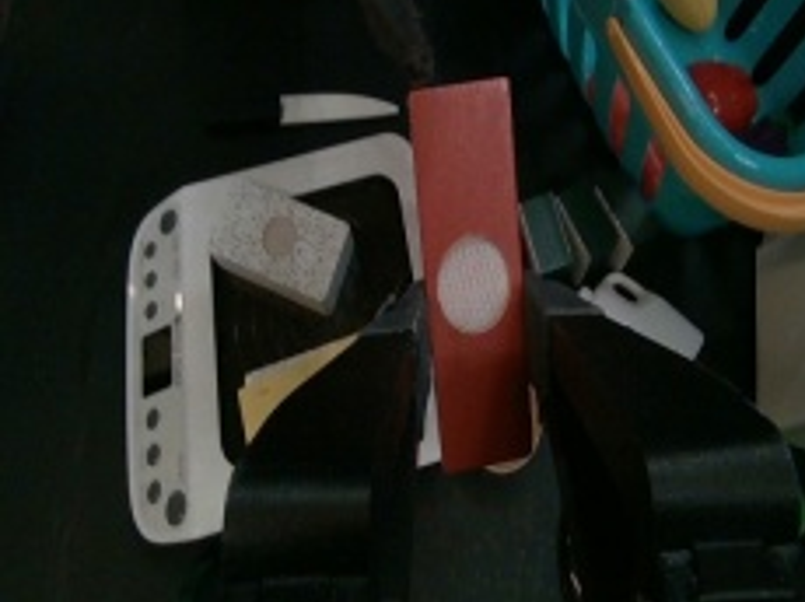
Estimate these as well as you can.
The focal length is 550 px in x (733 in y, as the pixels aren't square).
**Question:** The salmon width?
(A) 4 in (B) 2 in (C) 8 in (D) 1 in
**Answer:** D

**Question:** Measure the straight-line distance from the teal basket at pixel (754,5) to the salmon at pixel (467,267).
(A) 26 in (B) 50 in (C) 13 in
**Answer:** C

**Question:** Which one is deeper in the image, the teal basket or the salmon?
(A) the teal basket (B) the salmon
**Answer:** A

